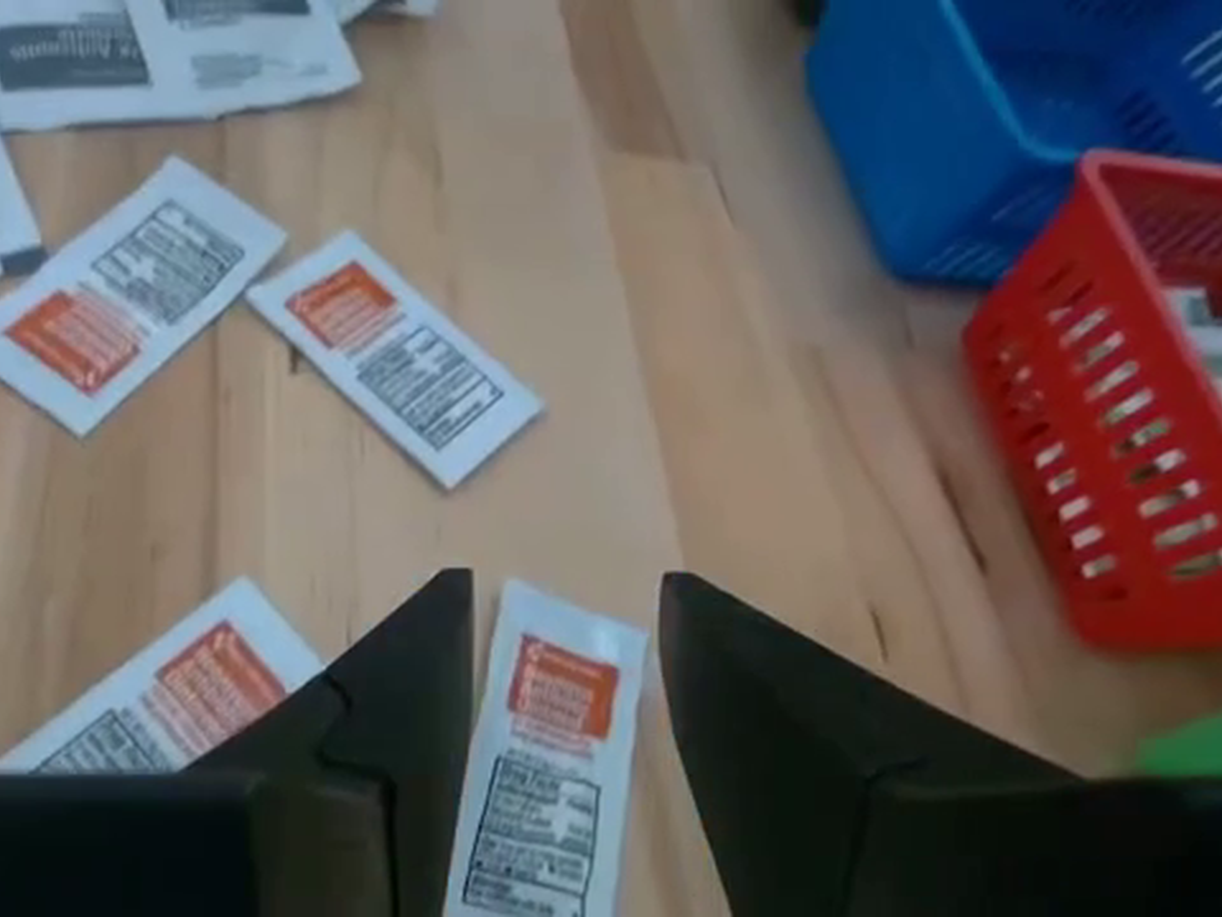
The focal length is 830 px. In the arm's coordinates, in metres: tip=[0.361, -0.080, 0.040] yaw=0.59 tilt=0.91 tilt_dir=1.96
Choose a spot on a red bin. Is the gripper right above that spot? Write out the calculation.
Red bin: at (1169, 543)
Going straight down, the gripper lands at: (474, 697)
Error right in the image ≈ 0.139 m
Error up in the image ≈ 0.032 m
Image right, in the arm's axes = (cos(yaw), sin(yaw)) = (cos(0.59), sin(0.59)) = (0.831, 0.556)
Image up, in the arm's axes = (-sin(yaw), cos(yaw)) = (-0.556, 0.831)
Move = error right × image right + error up × image up = 0.139 × (0.831, 0.556) + 0.032 × (-0.556, 0.831) = (0.098, 0.104) m
Goal = tip + move = (0.361, -0.080) + (0.098, 0.104) = (0.459, 0.024) m
Length of the move = √(0.098² + 0.104²) = 0.143 m
Lined up (within 0.02 m)? 0.143 ≥ 0.02, so no
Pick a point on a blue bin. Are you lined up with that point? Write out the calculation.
Blue bin: at (973, 90)
Going straight down, the gripper lands at: (474, 697)
Error right in the image ≈ 0.105 m
Error up in the image ≈ 0.135 m
Image right, in the arm's axes = (cos(yaw), sin(yaw)) = (cos(0.59), sin(0.59)) = (0.831, 0.556)
Image up, in the arm's axes = (-sin(yaw), cos(yaw)) = (-0.556, 0.831)
Move = error right × image right + error up × image up = 0.105 × (0.831, 0.556) + 0.135 × (-0.556, 0.831) = (0.012, 0.171) m
Goal = tip + move = (0.361, -0.080) + (0.012, 0.171) = (0.373, 0.091) m
Length of the move = √(0.012² + 0.171²) = 0.171 m
Lined up (within 0.02 m)? 0.171 ≥ 0.02, so no
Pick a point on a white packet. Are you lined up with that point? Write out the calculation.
White packet: at (77, 334)
Going straight down, the gripper lands at: (474, 697)
Error right in the image ≈ -0.084 m
Error up in the image ≈ 0.065 m
Image right, in the arm's axes = (cos(yaw), sin(yaw)) = (cos(0.59), sin(0.59)) = (0.831, 0.556)
Image up, in the arm's axes = (-sin(yaw), cos(yaw)) = (-0.556, 0.831)
Move = error right × image right + error up × image up = -0.084 × (0.831, 0.556) + 0.065 × (-0.556, 0.831) = (-0.106, 0.007) m
Goal = tip + move = (0.361, -0.080) + (-0.106, 0.007) = (0.255, -0.073) m
Length of the move = √((-0.106)² + 0.007²) = 0.106 m
Lined up (within 0.02 m)? 0.106 ≥ 0.02, so no
